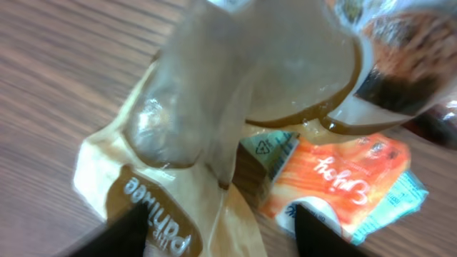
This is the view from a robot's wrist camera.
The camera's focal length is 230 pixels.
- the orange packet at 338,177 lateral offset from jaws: Right by 6.1 cm
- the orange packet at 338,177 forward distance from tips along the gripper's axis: 3.1 cm
